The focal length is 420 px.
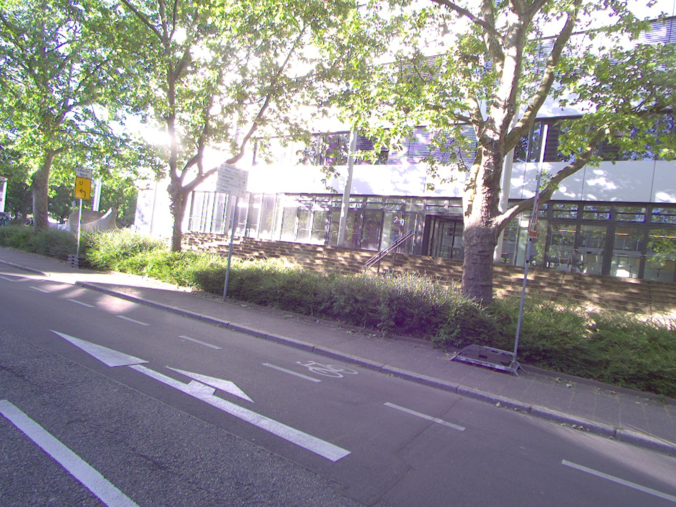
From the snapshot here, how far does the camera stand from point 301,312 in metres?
10.4

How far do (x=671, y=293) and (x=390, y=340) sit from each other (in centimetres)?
1006

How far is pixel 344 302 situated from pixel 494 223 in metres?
3.60

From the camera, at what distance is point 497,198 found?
28.3 feet

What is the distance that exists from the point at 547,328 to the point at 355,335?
3749 millimetres

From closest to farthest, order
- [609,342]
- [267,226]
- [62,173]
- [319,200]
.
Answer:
[609,342] → [62,173] → [319,200] → [267,226]

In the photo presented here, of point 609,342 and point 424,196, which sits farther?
point 424,196

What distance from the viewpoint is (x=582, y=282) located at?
1391 centimetres

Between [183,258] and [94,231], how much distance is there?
6923 mm

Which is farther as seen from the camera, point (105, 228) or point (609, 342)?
point (105, 228)

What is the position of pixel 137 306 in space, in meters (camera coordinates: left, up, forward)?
(4.69, -1.20, 9.91)

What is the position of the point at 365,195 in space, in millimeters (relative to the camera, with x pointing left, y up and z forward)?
(-1635, 3257, 24448)

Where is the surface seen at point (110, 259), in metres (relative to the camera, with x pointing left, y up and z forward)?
(7.95, -0.21, 14.79)

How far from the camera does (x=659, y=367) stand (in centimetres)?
646

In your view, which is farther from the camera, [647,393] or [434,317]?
[434,317]

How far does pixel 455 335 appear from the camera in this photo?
26.2 ft

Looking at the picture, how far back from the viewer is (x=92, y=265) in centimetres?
1514

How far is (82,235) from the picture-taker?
16660 mm

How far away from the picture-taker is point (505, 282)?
14.7 m

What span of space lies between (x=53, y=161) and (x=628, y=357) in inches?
1078

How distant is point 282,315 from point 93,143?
19.3 metres

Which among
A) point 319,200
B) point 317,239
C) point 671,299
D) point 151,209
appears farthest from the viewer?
point 151,209

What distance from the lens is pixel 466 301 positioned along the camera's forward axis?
8.33 meters
